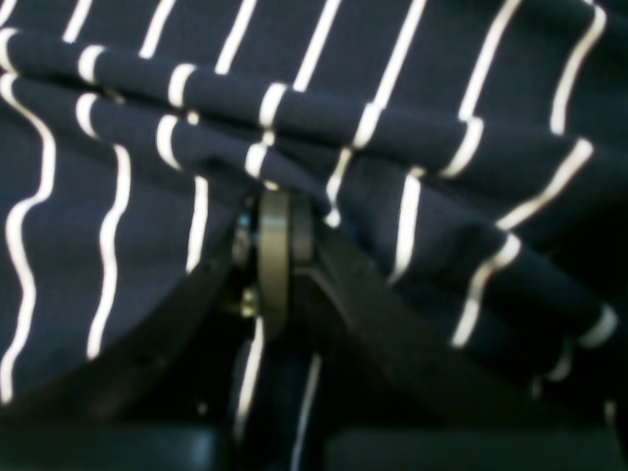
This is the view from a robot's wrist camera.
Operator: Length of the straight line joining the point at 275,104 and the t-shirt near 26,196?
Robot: 0.092 m
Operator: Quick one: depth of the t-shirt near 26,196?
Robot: 0.116 m
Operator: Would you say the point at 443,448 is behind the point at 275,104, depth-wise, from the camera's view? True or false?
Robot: False
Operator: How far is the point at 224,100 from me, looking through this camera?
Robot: 0.111 m
